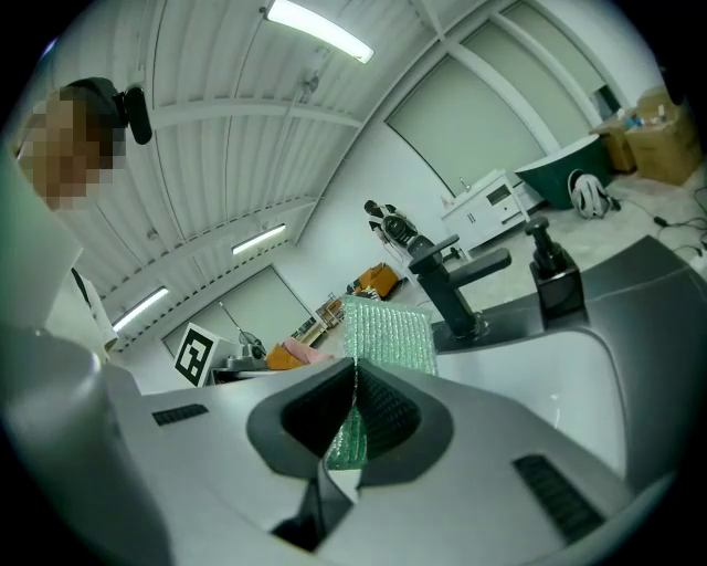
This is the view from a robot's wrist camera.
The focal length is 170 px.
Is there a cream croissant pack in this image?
nope
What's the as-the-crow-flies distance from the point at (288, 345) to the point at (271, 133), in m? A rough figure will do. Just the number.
2.4
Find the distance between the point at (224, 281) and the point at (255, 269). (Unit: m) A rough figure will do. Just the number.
0.9
